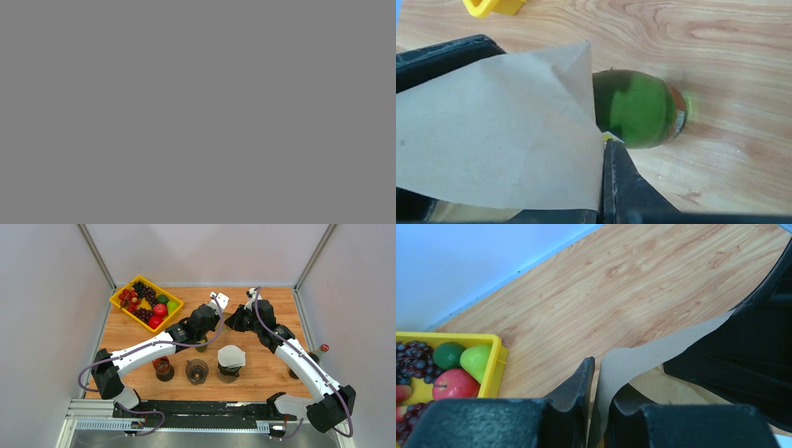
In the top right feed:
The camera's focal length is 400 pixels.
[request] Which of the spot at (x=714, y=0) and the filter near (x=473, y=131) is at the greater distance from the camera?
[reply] spot at (x=714, y=0)
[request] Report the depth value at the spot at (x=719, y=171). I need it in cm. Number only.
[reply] 36.7
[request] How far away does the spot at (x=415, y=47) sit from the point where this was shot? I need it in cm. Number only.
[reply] 67.7
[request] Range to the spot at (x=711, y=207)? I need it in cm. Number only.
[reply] 36.9
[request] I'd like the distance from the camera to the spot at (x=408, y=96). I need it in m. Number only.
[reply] 0.124
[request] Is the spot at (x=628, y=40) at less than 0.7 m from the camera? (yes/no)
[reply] Yes
